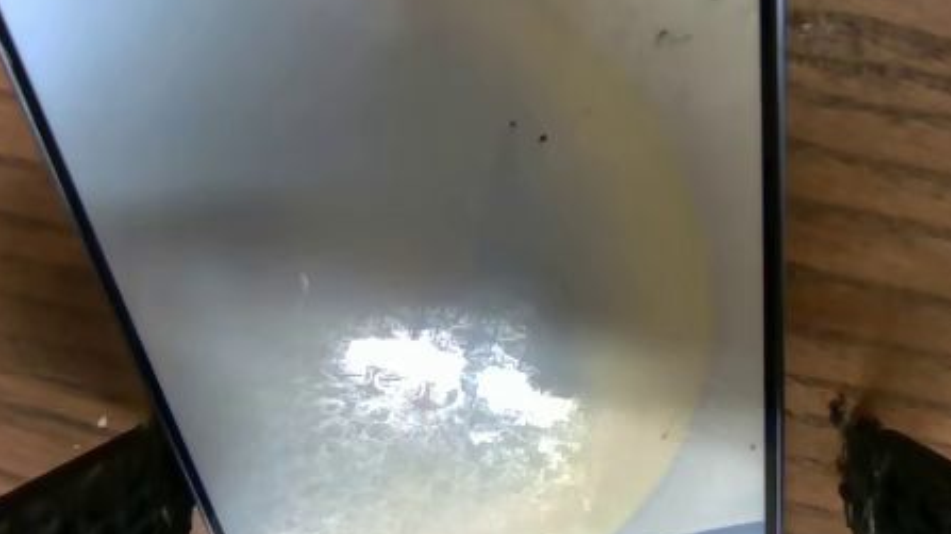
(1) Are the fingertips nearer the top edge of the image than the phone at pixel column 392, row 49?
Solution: No.
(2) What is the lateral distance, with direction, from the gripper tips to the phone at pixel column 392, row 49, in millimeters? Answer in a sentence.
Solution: The left/right displacement of the phone at pixel column 392, row 49 relative to the tool tip is 13 mm to the left.
